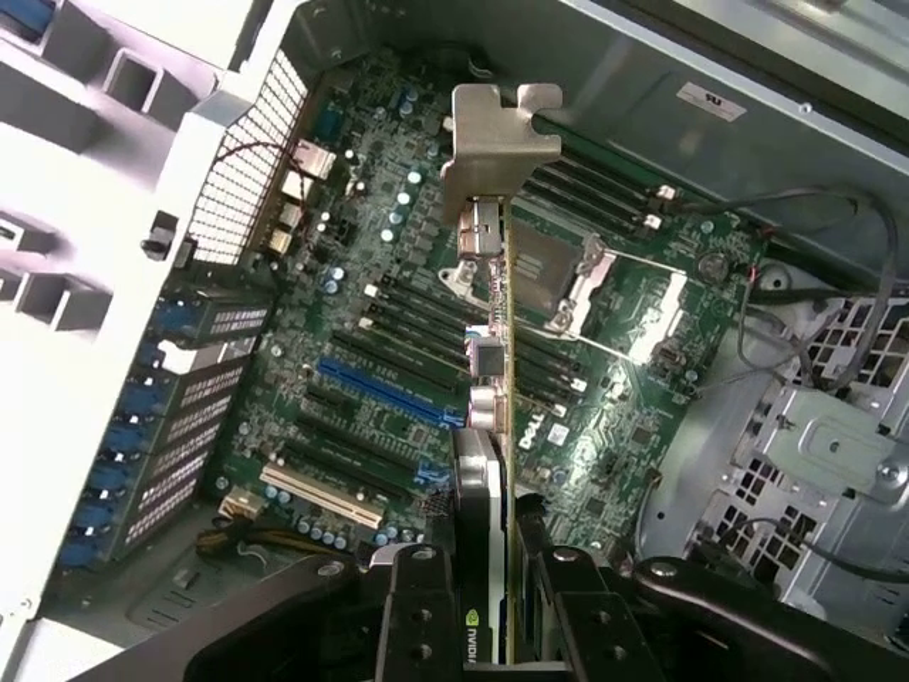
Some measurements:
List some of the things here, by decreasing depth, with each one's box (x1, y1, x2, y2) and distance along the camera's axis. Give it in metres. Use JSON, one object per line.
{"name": "black cable", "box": [751, 287, 875, 305], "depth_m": 0.388}
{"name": "green motherboard", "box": [206, 53, 763, 561], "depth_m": 0.374}
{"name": "black cable", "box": [196, 516, 339, 557], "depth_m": 0.322}
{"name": "black cable", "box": [717, 517, 909, 584], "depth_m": 0.309}

